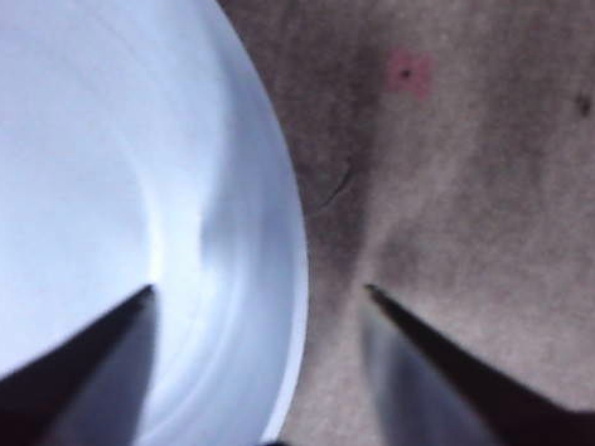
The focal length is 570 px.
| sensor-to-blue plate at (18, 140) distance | 0.155 m |
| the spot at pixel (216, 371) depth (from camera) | 0.166 m |
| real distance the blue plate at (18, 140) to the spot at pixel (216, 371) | 0.086 m |
